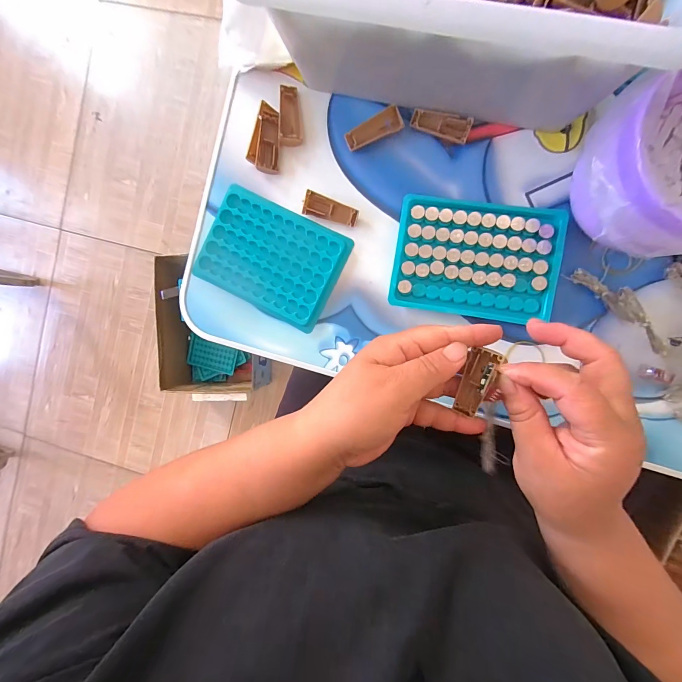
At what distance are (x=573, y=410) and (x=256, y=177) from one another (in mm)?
313

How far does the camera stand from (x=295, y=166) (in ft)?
1.004

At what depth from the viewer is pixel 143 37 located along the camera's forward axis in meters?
0.850

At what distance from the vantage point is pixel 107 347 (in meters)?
0.914

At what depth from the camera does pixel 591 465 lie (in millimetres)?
185

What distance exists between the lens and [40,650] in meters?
0.153

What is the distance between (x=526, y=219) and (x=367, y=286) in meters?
0.140

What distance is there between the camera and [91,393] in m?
0.926

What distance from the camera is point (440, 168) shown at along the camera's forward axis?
0.959ft

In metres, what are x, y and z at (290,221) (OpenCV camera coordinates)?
(-0.046, -0.109, 0.301)

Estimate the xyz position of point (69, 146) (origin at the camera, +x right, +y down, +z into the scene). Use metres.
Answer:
(-0.738, -0.529, 0.902)

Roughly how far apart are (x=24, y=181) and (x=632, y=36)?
4.226 ft

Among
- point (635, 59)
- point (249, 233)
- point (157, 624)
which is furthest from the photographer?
point (249, 233)

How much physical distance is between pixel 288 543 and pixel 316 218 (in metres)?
0.255

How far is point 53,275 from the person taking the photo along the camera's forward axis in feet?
3.046

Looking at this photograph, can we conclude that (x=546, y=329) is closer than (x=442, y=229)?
Yes

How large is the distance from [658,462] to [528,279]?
192 mm

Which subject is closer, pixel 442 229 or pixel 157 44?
pixel 442 229

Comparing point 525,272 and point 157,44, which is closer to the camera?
point 525,272

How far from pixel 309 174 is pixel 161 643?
0.335 meters

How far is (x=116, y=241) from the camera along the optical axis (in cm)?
90.2

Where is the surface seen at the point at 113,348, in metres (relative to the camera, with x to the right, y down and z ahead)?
(-0.627, 0.019, 0.912)

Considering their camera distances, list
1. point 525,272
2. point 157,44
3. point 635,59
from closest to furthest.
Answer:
1. point 635,59
2. point 525,272
3. point 157,44
